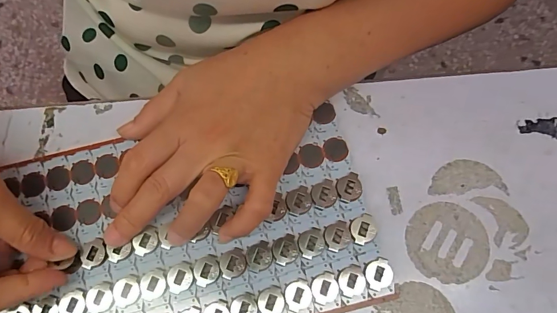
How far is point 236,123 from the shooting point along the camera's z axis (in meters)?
0.24

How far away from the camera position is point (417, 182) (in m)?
0.28

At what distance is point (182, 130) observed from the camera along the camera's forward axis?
0.782ft

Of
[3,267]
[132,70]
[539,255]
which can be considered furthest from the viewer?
[132,70]

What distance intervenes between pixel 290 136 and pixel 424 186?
10.2cm

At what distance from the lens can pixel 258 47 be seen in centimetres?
25.5

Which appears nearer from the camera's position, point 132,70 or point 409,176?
point 409,176

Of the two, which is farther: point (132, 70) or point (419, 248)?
point (132, 70)

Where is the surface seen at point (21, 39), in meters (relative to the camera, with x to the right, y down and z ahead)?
(-0.814, -0.370, 1.160)

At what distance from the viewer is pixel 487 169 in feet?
0.93

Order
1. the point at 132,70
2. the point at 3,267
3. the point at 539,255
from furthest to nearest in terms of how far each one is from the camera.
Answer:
the point at 132,70
the point at 539,255
the point at 3,267

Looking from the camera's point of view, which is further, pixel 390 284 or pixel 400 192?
pixel 400 192

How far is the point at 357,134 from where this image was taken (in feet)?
0.94

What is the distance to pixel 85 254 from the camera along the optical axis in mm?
242

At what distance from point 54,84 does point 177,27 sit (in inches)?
41.92

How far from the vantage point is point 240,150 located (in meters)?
0.24

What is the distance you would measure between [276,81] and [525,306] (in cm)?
21.6

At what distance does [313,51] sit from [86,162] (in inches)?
7.02

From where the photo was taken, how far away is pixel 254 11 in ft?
0.84

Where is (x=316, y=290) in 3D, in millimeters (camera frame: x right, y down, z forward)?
(24, 87, 241)

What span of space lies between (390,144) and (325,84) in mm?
66

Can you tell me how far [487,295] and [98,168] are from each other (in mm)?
280

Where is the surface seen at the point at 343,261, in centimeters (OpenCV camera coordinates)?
(4.2, 7.1, 25.2)
